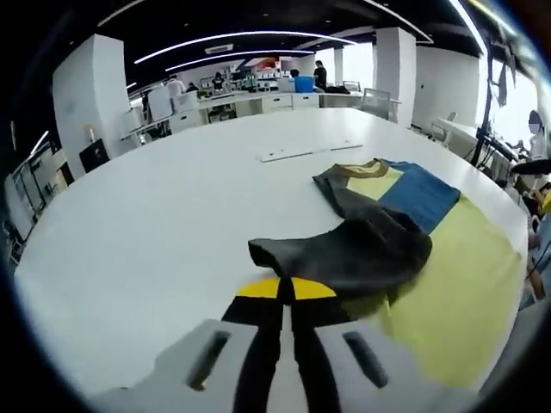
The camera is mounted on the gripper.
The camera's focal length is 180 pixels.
The camera sees the large white round counter at (146,232) at a depth of nine inches.
Looking through the camera, the spot at pixel (356,89) is about one hundred forty-three inches away.
The spot at pixel (139,254) is at a depth of eight inches.
The range from the camera to the spot at pixel (427,160) is sixteen inches.
Between the spot at pixel (343,317) and the spot at pixel (180,302), the one that comes first in depth is the spot at pixel (343,317).
distance from the spot at pixel (268,116) to the large white round counter at (146,232) is roughly thirty inches
The camera sees the spot at pixel (268,116) at a depth of thirty-two inches.
The distance between the lens and the spot at pixel (364,311) is six inches.
